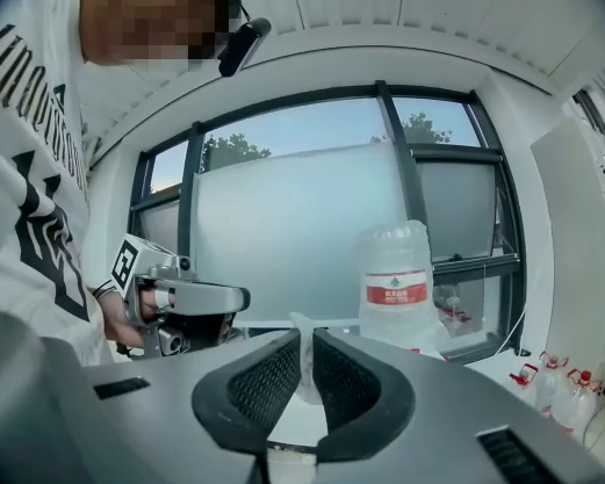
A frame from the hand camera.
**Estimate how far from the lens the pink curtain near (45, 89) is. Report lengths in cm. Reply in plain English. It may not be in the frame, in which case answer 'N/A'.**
N/A

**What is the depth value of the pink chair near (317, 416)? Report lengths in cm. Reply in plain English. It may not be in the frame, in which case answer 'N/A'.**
N/A

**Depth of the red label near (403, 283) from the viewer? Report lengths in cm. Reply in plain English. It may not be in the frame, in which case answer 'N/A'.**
48.8 cm from the camera.

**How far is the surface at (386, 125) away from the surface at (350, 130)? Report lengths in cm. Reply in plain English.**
That's roughly 28.6 cm.

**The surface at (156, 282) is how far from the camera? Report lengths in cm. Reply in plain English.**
17.1 cm from the camera.

